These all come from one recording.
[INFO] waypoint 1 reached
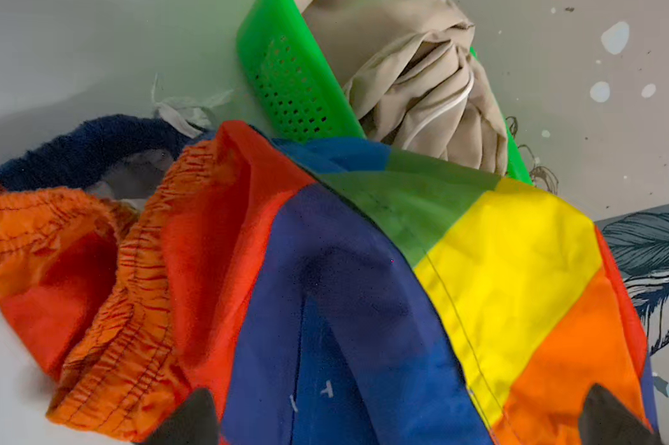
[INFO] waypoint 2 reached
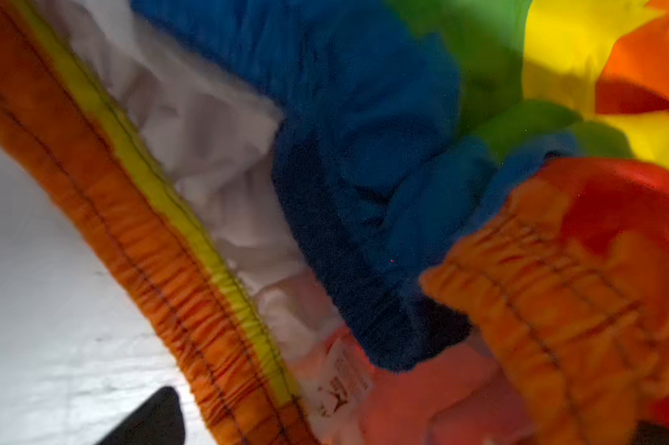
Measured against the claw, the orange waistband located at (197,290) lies left.
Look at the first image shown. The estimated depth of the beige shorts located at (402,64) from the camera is 315 millimeters.
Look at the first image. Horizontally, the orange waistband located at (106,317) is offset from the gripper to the left.
